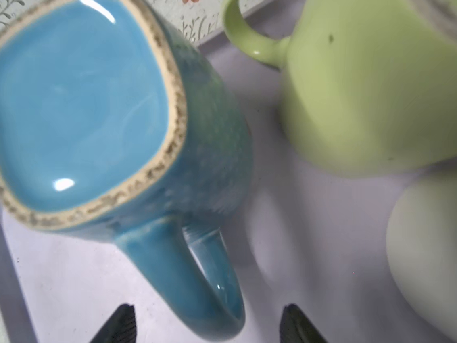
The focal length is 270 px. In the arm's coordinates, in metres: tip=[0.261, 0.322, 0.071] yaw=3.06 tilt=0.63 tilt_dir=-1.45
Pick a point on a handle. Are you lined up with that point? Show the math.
Handle: pixel (205, 300)
Spot straight below the gripper: (205, 319)
Error right in the image ~ 0.002 m
Error up in the image ~ 0.009 m
Image right, in the arm's axes = (cos(yaw), sin(yaw)) = (cos(3.06), sin(3.06)) = (-0.997, 0.082)
Image up, in the arm's axes = (-sin(yaw), cos(yaw)) = (-0.082, -0.997)
Move = error right * image right + error up * image up = 0.002 * (-0.997, 0.082) + 0.009 * (-0.082, -0.997) = (-0.003, -0.009) m
Target = tip + move = (0.261, 0.322) + (-0.003, -0.009) = (0.258, 0.313) m
Distance to move = sqrt((-0.003)**2 + (-0.009)**2) = 0.009 m
Lined up (within 0.02 m)? 0.009 < 0.02, so yes
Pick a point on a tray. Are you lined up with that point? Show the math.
Tray: pixel (304, 235)
Spot straight below the gripper: (205, 319)
Error right in the image ~ 0.045 m
Error up in the image ~ 0.022 m
Image right, in the arm's axes = (cos(yaw), sin(yaw)) = (cos(3.06), sin(3.06)) = (-0.997, 0.082)
Image up, in the arm's axes = (-sin(yaw), cos(yaw)) = (-0.082, -0.997)
Move = error right * image right + error up * image up = 0.045 * (-0.997, 0.082) + 0.022 * (-0.082, -0.997) = (-0.047, -0.018) m
Target = tip + move = (0.261, 0.322) + (-0.047, -0.018) = (0.214, 0.304) m
Distance to move = sqrt((-0.047)**2 + (-0.018)**2) = 0.050 m
Lined up (within 0.02 m)? 0.050 >= 0.02, so no
